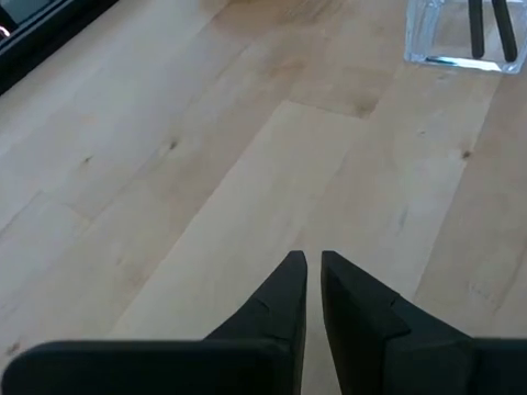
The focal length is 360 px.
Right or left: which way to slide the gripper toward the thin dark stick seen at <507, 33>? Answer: right
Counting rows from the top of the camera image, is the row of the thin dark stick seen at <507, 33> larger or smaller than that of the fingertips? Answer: The row number is smaller for the thin dark stick seen at <507, 33>.
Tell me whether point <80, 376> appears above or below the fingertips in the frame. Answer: Point <80, 376> appears below the fingertips in the frame.
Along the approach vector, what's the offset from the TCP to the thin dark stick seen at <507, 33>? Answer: It's 84 millimetres.
